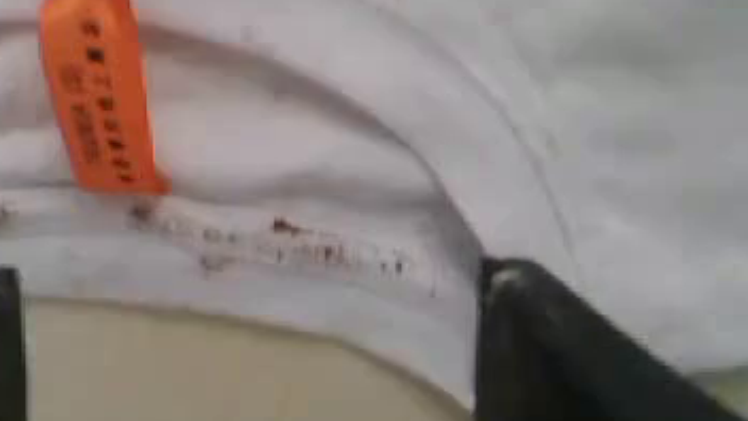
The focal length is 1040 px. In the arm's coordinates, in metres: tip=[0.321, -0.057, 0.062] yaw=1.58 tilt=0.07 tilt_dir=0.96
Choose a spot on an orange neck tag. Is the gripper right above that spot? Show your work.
Orange neck tag: at (105, 88)
Where the gripper would land: (221, 67)
Gap right in the picture ≈ -0.020 m
Gap up in the picture ≈ 0.004 m
Picture right, in the arm's axes = (cos(yaw), sin(yaw)) = (cos(1.58), sin(1.58)) = (-0.009, 1.000)
Picture up, in the arm's axes = (-sin(yaw), cos(yaw)) = (-1.000, -0.009)
Move = gap right × picture right + gap up × picture up = -0.020 × (-0.009, 1.000) + 0.004 × (-1.000, -0.009) = (-0.004, -0.020) m
Goal = tip + move = (0.321, -0.057) + (-0.004, -0.020) = (0.317, -0.077) m
Distance to move = √((-0.004)² + (-0.020)²) = 0.02040 m
Lined up (within 0.02 m)? 0.02040 ≥ 0.02, so no
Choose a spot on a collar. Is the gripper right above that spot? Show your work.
Collar: at (198, 237)
Where the gripper would land: (221, 67)
Gap right in the picture ≈ -0.004 m
Gap up in the picture ≈ -0.034 m
Picture right, in the arm's axes = (cos(yaw), sin(yaw)) = (cos(1.58), sin(1.58)) = (-0.009, 1.000)
Picture up, in the arm's axes = (-sin(yaw), cos(yaw)) = (-1.000, -0.009)
Move = gap right × picture right + gap up × picture up = -0.004 × (-0.009, 1.000) + (-0.034) × (-1.000, -0.009) = (0.034, -0.004) m
Goal = tip + move = (0.321, -0.057) + (0.034, -0.004) = (0.355, -0.061) m
Distance to move = √(0.034² + (-0.004)²) = 0.034 m
Lined up (within 0.02 m)? 0.034 ≥ 0.02, so no
